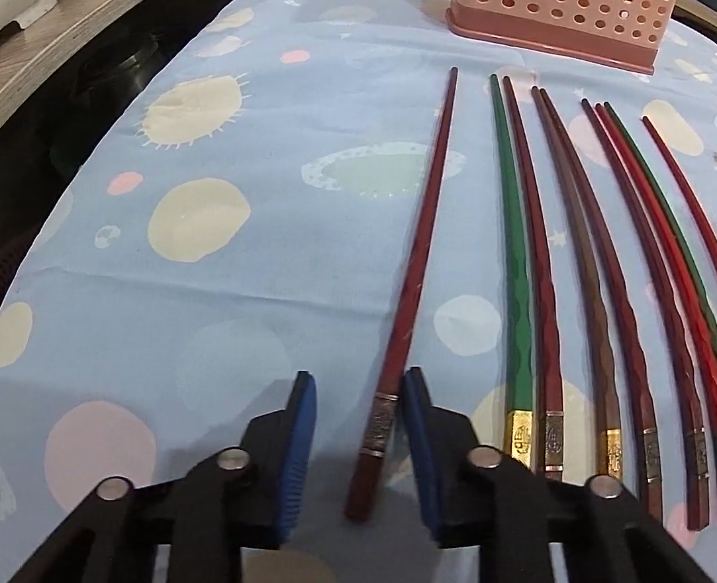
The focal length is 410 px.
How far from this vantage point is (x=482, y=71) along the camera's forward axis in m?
0.222

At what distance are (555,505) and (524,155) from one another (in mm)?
163

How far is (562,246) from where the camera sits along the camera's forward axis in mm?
154

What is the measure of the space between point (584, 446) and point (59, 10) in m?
0.450

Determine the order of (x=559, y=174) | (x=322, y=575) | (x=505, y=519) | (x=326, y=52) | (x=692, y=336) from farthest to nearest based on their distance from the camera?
(x=326, y=52) > (x=559, y=174) > (x=692, y=336) > (x=322, y=575) > (x=505, y=519)

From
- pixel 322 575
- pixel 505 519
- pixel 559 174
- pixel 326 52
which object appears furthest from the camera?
pixel 326 52

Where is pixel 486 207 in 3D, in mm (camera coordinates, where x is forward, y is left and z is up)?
(165, -55, 36)

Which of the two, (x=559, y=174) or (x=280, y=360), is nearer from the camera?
(x=280, y=360)

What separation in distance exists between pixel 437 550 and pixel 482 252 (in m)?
0.108

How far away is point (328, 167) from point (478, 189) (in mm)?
68

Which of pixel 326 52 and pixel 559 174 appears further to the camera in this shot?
pixel 326 52

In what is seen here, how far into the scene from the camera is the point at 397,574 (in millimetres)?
98

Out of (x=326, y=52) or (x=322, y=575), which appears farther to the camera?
(x=326, y=52)

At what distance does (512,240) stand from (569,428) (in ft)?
0.252

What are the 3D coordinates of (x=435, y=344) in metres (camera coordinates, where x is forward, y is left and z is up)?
(0.135, -0.026, -0.018)

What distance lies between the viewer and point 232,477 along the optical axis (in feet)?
0.238

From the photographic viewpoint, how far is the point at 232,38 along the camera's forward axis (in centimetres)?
25.7

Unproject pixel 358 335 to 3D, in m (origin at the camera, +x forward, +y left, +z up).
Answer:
(0.137, 0.000, -0.015)

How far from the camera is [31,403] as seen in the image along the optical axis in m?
0.121

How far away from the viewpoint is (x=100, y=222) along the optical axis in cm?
16.7

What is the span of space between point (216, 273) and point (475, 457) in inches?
4.55

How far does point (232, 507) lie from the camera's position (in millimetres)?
68

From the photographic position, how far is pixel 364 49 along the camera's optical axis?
0.238 meters
